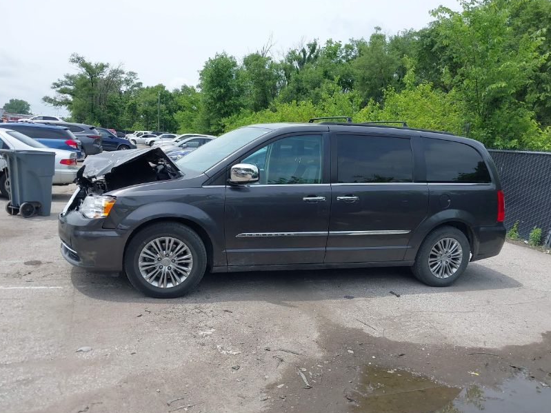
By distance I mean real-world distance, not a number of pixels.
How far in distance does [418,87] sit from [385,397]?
12.1 meters

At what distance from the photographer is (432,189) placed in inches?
239

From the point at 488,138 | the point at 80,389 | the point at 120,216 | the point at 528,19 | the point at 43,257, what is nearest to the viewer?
the point at 80,389

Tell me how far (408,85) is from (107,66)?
157 feet

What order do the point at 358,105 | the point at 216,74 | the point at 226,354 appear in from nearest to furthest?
the point at 226,354
the point at 358,105
the point at 216,74

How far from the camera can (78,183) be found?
5839mm

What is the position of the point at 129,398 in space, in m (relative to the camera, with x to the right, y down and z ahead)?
(-1.00, 1.33, 3.35)

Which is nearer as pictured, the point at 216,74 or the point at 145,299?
the point at 145,299

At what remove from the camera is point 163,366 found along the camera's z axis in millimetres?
3817

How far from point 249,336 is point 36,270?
9.92ft

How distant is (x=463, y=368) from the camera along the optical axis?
13.7 feet

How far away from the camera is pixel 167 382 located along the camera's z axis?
3595 millimetres

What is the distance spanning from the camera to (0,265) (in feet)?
19.7

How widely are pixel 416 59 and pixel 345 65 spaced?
410 inches

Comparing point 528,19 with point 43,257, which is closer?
point 43,257

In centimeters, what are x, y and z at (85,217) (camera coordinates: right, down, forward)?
(-198, 12, 508)

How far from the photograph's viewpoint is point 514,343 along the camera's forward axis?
4.76 m

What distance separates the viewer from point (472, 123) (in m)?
12.2

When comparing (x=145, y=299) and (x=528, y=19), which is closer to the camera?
(x=145, y=299)

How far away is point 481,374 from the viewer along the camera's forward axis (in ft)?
13.4

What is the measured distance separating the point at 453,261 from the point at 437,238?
422 mm

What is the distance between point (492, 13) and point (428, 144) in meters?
6.91

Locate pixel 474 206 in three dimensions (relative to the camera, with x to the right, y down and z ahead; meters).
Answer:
(2.54, 0.00, 6.27)
